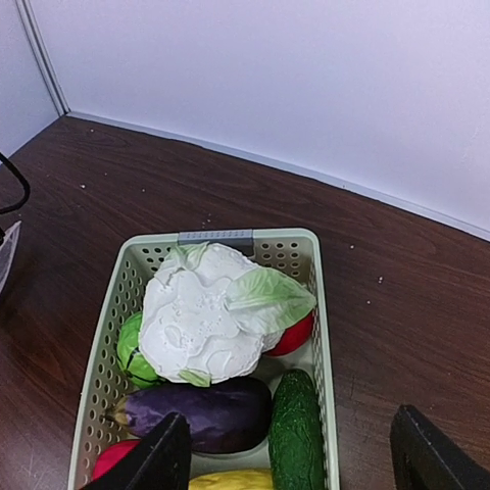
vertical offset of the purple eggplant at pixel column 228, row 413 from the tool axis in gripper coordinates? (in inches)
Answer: Go 5.2 inches down.
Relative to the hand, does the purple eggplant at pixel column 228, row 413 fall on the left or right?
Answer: From what I can see, left.
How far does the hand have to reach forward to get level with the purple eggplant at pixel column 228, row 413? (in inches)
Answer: The purple eggplant at pixel column 228, row 413 is 4.3 inches ahead.
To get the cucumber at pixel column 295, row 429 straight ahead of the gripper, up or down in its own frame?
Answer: You'd move down.
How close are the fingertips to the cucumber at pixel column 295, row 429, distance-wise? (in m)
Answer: Around 0.174 metres, I'd say.
